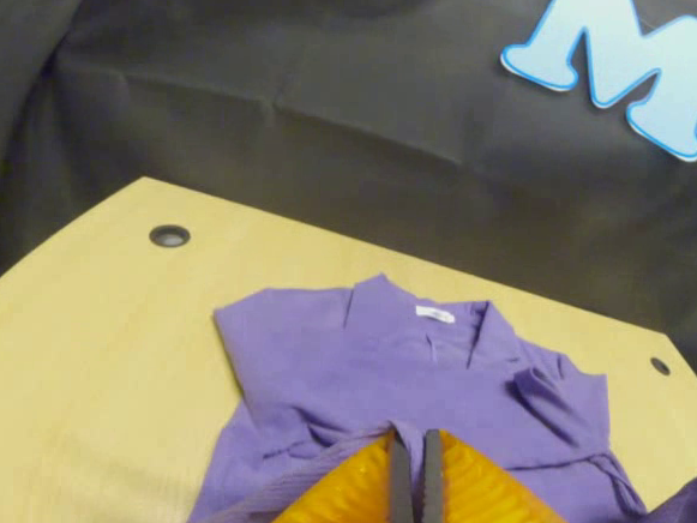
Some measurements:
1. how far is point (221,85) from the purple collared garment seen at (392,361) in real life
about 56.2 centimeters
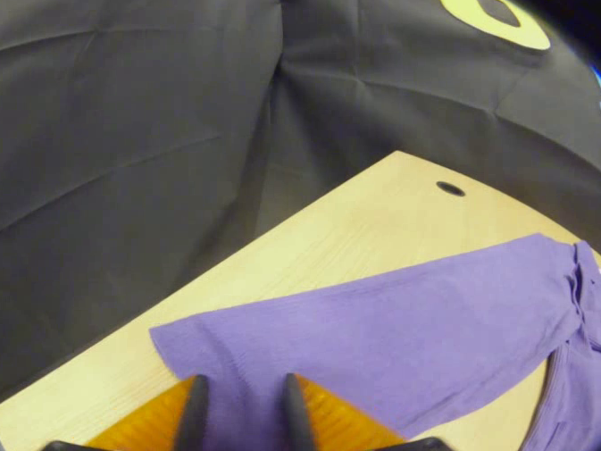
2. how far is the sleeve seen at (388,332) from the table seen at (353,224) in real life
about 15.6 centimeters
